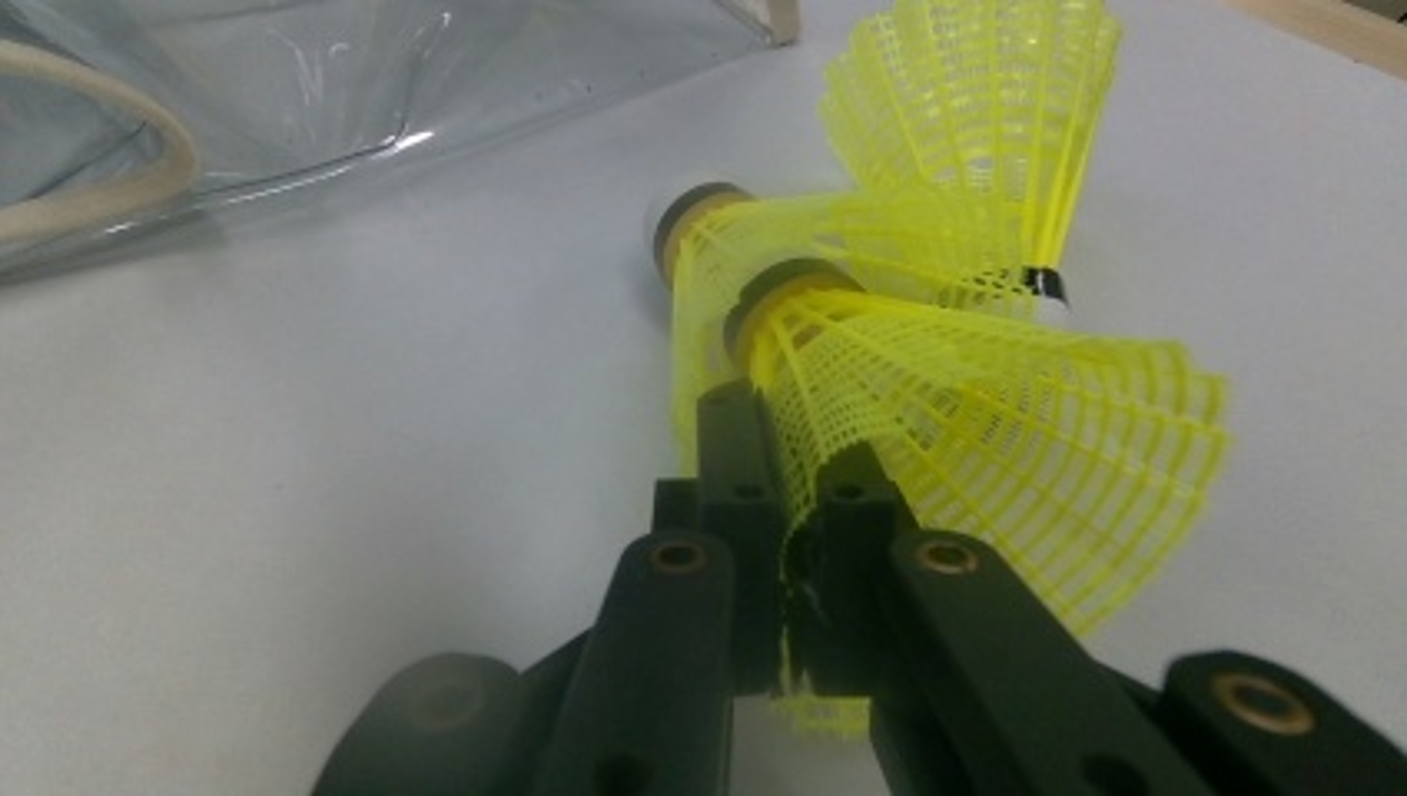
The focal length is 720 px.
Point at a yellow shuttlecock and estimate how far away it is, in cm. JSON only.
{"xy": [970, 81], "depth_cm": 14.1}
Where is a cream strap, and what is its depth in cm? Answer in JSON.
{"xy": [64, 210], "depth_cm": 16.4}
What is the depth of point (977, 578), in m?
0.07
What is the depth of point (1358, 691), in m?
0.12
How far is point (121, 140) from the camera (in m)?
0.19
